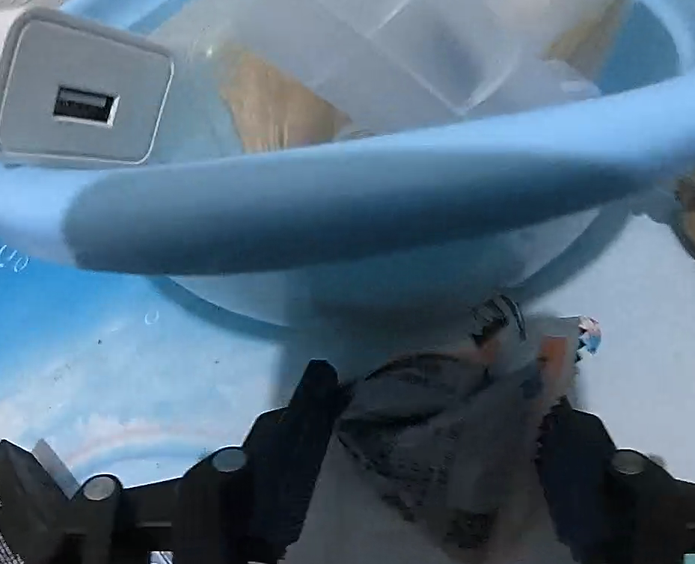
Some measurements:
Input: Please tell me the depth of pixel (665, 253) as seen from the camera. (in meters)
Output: 0.137m
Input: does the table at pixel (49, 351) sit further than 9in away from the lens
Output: nope
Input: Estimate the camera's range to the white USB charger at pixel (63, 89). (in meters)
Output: 0.058m
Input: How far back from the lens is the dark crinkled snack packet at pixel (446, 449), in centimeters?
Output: 9.5cm
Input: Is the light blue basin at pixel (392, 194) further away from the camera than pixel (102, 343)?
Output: nope
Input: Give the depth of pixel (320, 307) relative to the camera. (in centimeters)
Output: 10.5cm
